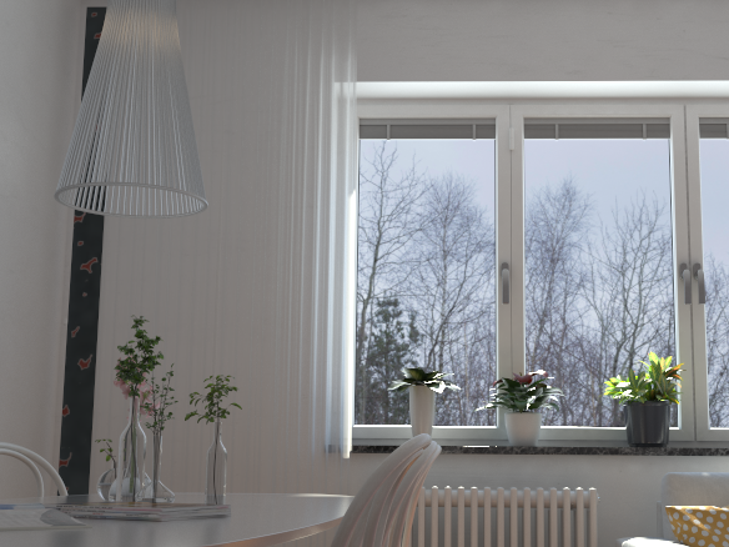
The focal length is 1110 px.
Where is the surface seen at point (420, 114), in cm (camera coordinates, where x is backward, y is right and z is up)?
(-485, 24, 70)

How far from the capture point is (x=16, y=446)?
323 cm

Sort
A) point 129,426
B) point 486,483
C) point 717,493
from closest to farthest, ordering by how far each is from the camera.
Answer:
1. point 129,426
2. point 717,493
3. point 486,483

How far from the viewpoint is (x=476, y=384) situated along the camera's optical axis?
4668 mm

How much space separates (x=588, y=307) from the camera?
4682 mm

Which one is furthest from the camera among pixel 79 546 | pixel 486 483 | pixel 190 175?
pixel 486 483

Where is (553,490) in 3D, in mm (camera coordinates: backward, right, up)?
(-4104, 707, -809)

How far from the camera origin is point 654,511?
428 cm

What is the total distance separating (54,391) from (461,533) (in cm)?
173

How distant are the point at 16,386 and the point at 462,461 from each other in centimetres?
171

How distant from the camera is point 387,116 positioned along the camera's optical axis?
192 inches

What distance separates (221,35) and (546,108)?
142cm

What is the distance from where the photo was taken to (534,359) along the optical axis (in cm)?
466

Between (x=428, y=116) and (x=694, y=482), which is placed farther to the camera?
(x=428, y=116)

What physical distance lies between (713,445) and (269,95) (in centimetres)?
234

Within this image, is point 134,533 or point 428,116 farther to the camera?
point 428,116

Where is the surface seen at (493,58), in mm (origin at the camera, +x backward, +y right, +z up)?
(-4635, 544, 905)

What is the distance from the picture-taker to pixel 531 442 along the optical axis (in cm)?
439

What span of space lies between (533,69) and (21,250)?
7.12 ft

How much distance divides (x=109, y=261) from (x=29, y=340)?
468mm

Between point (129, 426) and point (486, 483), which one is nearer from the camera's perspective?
point (129, 426)

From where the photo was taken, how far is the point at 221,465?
247 centimetres

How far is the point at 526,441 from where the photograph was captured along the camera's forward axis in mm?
4390
